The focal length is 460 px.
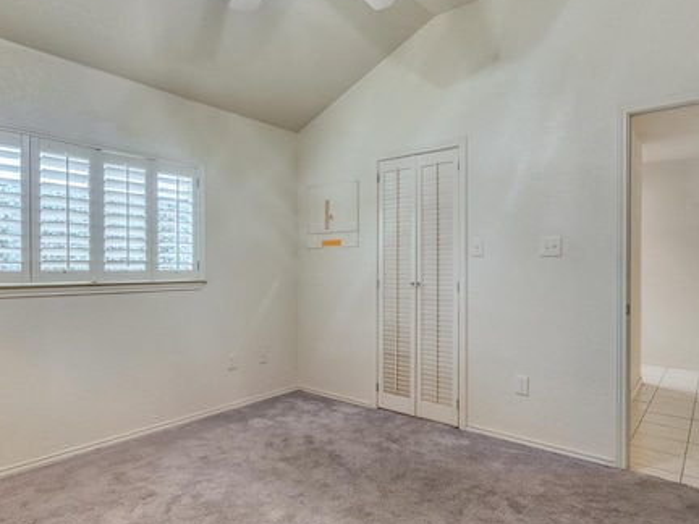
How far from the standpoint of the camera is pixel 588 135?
2793mm

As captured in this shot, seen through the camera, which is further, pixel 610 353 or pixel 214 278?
pixel 214 278

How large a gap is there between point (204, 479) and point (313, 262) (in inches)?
84.9

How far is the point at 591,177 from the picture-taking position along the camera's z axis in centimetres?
278

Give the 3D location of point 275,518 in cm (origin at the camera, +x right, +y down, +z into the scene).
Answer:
(-34, 119, 214)

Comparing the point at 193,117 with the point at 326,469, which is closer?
the point at 326,469

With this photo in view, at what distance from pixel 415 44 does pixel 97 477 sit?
359 cm

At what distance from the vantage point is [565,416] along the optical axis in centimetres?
287

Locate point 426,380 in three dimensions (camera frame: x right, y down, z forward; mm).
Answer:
(587, 908, 3519)

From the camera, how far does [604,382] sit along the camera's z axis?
2723 millimetres

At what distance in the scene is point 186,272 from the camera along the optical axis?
352cm

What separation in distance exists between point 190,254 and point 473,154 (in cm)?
222

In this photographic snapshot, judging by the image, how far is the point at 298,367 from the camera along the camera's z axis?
4395mm

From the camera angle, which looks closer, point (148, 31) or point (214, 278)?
point (148, 31)

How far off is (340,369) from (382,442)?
107 centimetres

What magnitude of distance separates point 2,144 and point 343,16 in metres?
2.24

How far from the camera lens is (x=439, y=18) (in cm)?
344

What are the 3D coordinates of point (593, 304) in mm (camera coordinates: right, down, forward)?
(1455, 257, 2763)

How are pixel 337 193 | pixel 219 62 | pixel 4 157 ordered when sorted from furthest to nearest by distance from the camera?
pixel 337 193 → pixel 219 62 → pixel 4 157

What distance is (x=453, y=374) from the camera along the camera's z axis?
335cm

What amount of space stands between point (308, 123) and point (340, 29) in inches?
43.0

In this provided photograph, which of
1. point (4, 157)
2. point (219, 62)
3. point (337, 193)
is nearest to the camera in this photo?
point (4, 157)

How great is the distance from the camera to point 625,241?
2.67 meters
